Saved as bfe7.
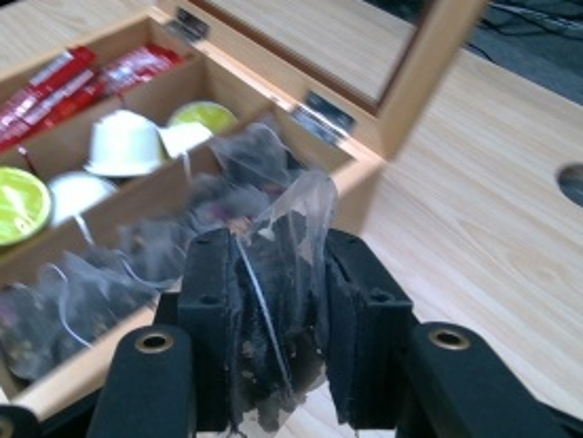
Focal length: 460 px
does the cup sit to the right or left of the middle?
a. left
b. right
a. left
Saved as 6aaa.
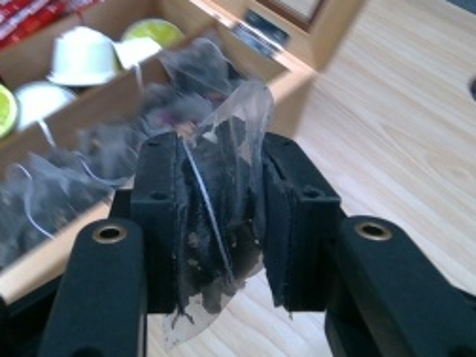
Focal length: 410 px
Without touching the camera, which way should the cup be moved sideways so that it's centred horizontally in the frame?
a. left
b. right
b. right
